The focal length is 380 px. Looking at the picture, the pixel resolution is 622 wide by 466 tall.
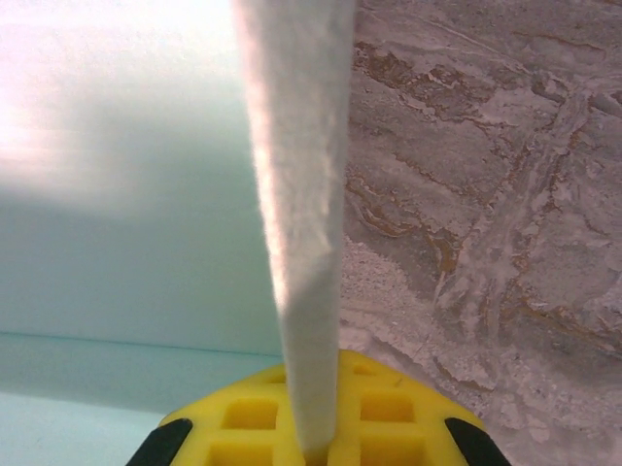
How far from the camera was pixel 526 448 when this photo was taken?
9.00 inches

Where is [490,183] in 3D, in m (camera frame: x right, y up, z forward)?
(0.126, 0.035, 0.267)

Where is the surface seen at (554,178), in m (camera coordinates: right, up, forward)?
(0.170, 0.039, 0.264)

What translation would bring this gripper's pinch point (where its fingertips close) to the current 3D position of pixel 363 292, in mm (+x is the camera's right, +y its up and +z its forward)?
(34, -5, 166)

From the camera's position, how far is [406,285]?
25.7 centimetres

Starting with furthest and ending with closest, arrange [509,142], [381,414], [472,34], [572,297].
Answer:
[472,34] → [509,142] → [572,297] → [381,414]

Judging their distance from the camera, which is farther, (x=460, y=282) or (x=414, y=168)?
(x=414, y=168)

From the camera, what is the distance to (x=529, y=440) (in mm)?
229

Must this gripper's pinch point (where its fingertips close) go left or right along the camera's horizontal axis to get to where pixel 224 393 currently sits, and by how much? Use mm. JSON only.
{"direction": "left", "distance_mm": 18}

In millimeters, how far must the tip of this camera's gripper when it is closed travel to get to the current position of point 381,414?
26

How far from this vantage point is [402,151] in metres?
0.279

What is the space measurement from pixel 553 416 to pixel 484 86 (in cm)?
23.0

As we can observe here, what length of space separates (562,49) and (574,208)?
0.414ft

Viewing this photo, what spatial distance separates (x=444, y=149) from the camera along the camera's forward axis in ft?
0.906

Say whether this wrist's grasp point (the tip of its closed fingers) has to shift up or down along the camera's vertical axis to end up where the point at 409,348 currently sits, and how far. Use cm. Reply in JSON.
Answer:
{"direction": "down", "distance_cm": 4.0}

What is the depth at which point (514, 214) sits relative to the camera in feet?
0.856

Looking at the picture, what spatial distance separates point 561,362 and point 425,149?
167 mm

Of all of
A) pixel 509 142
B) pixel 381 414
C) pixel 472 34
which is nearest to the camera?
pixel 381 414

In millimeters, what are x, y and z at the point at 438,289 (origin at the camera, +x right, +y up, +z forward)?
(85, -38, 254)

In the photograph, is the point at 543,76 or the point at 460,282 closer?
the point at 460,282

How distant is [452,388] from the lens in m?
0.240

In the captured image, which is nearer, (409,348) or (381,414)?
(381,414)

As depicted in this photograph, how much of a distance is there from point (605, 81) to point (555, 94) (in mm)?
37

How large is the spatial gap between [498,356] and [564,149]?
6.07 inches

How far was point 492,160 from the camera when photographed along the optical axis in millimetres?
271

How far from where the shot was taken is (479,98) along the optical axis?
282mm
